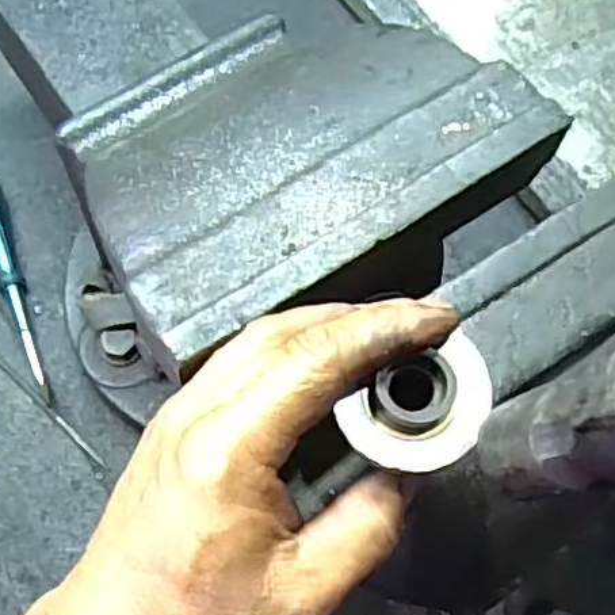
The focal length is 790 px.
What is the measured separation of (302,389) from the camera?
231 mm

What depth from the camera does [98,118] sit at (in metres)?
0.441

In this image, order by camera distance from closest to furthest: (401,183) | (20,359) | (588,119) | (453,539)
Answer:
(453,539) → (401,183) → (20,359) → (588,119)

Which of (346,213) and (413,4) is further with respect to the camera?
(413,4)

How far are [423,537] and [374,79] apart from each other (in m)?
0.207

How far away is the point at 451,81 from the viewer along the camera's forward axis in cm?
36.7

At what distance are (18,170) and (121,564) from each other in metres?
0.481

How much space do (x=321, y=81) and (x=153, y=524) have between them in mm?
233

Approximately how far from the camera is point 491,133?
350mm

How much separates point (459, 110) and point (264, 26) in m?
0.167

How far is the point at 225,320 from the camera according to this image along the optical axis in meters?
0.306

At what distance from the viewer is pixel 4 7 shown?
51.6 centimetres

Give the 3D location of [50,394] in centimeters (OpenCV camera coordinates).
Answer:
(-19.0, 6.4, 56.3)

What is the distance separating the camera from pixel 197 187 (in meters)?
0.348

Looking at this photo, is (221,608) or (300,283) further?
(300,283)

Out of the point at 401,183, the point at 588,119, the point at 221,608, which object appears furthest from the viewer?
the point at 588,119

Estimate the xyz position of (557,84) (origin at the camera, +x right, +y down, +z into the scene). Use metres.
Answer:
(0.197, -0.175, 0.671)

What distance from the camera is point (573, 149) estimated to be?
65.3 centimetres

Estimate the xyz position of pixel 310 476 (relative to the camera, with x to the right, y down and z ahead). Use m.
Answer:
(0.001, 0.062, 0.287)

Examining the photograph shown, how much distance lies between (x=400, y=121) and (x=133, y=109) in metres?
0.168

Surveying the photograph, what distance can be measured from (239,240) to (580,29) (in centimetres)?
48.8

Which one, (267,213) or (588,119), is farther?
(588,119)

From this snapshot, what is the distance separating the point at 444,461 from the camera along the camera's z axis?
247 mm
